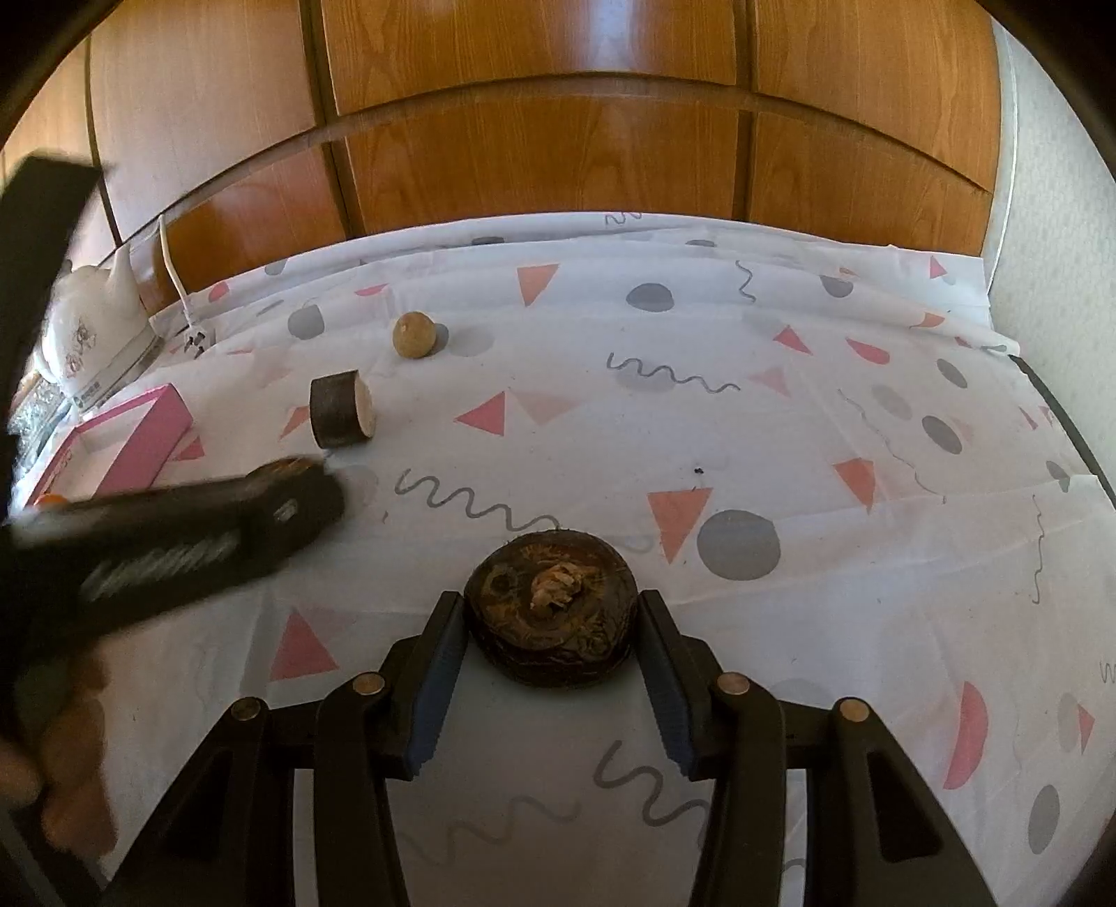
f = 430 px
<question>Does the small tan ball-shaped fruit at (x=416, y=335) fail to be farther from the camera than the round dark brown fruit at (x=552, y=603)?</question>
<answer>no</answer>
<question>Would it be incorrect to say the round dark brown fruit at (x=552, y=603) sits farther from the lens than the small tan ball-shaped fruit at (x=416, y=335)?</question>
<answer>yes</answer>
